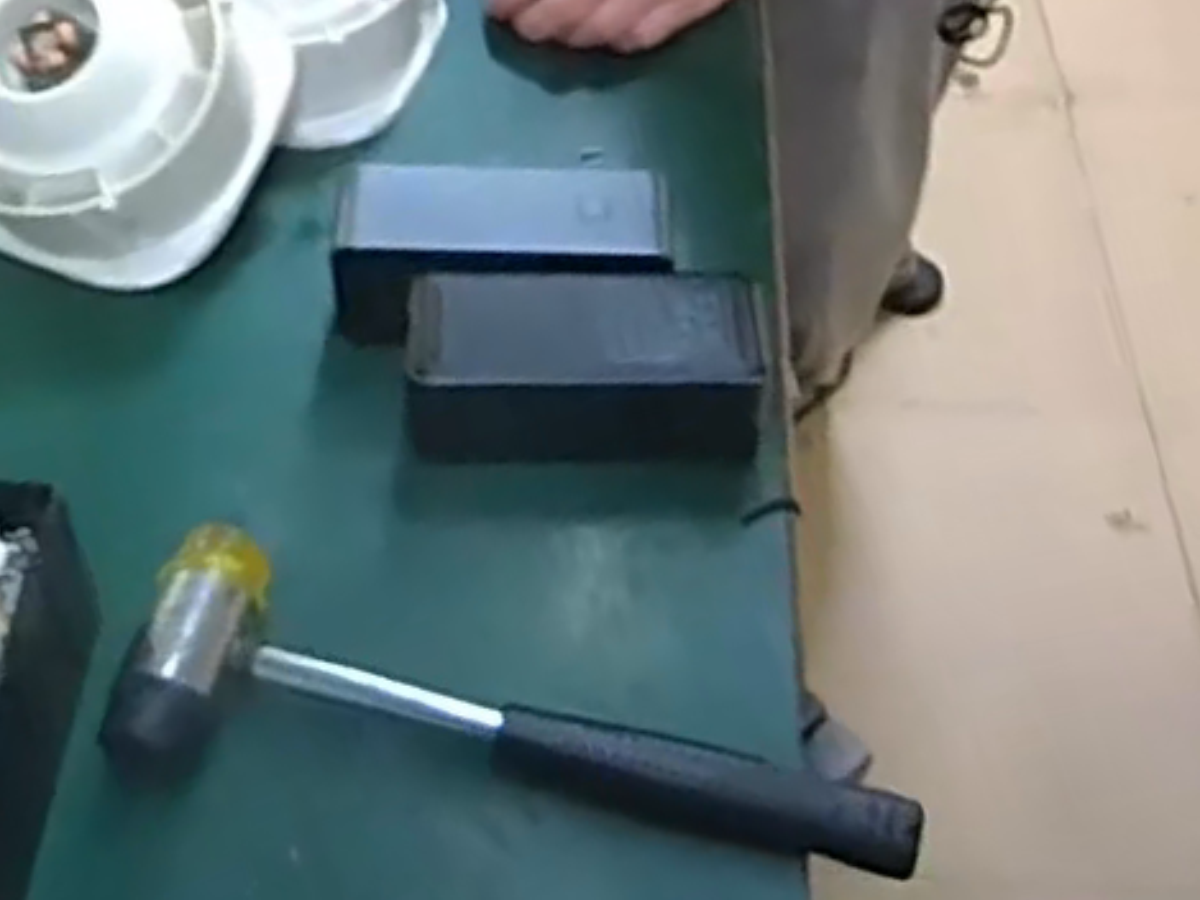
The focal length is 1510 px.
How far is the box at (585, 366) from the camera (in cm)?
56.3
